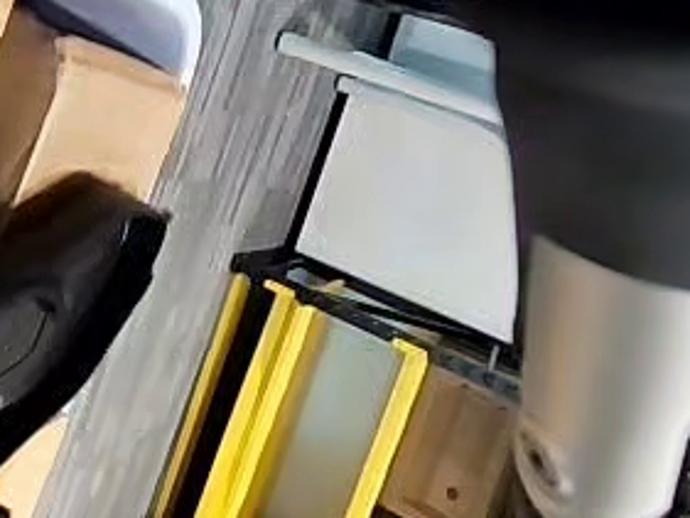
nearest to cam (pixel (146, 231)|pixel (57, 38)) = pixel (57, 38)
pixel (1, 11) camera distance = 0.266 meters
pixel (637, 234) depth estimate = 0.073 meters
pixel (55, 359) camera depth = 0.382 meters
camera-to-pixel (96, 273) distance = 0.390 meters
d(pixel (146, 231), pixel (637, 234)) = 0.372 meters
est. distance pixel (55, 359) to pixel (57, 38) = 0.170 meters
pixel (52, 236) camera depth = 0.330 meters
